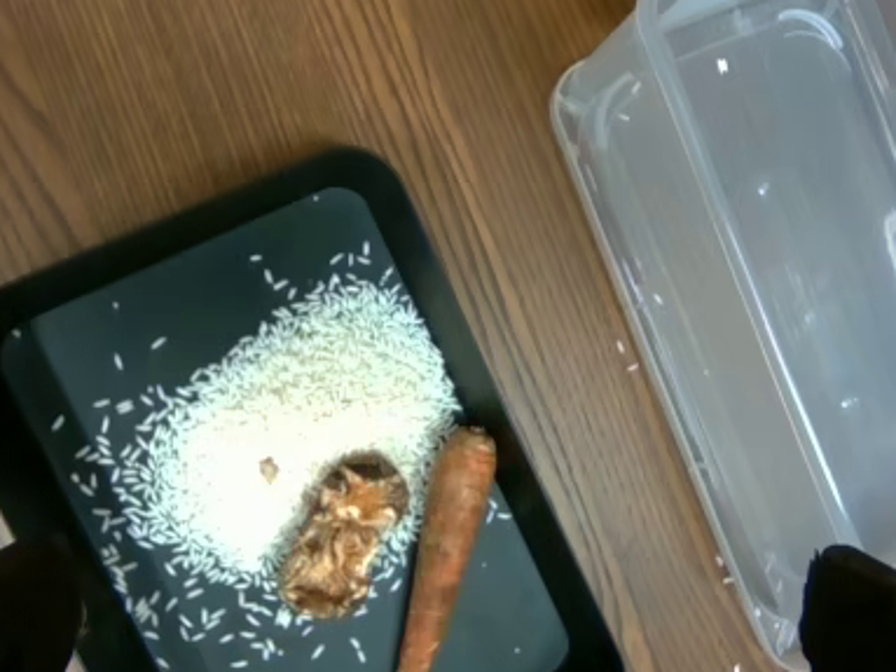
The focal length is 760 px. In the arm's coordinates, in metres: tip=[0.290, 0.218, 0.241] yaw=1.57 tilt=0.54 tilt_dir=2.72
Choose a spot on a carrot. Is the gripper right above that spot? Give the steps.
Carrot: at (466, 460)
Where the gripper would land: (308, 400)
Error right in the picture ≈ 0.065 m
Error up in the picture ≈ -0.024 m
Picture right, in the arm's axes = (cos(yaw), sin(yaw)) = (cos(1.57), sin(1.57)) = (0.001, 1.000)
Picture up, in the arm's axes = (-sin(yaw), cos(yaw)) = (-1.000, 0.001)
Move = error right · picture right + error up · picture up = 0.065 · (0.001, 1.000) + (-0.024) · (-1.000, 0.001) = (0.024, 0.065) m
Target = tip + move = (0.290, 0.218) + (0.024, 0.065) = (0.314, 0.283) m
Length of the move = √(0.024² + 0.065²) = 0.069 m
Lined up (within 0.02 m)? 0.069 ≥ 0.02, so no
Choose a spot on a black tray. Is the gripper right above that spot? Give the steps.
Black tray: at (169, 284)
Where the gripper would land: (308, 400)
Error right in the picture ≈ -0.059 m
Error up in the picture ≈ 0.049 m
Picture right, in the arm's axes = (cos(yaw), sin(yaw)) = (cos(1.57), sin(1.57)) = (0.001, 1.000)
Picture up, in the arm's axes = (-sin(yaw), cos(yaw)) = (-1.000, 0.001)
Move = error right · picture right + error up · picture up = -0.059 · (0.001, 1.000) + 0.049 · (-1.000, 0.001) = (-0.049, -0.059) m
Target = tip + move = (0.290, 0.218) + (-0.049, -0.059) = (0.241, 0.159) m
Length of the move = √((-0.049)² + (-0.059)²) = 0.077 m
Lined up (within 0.02 m)? 0.077 ≥ 0.02, so no
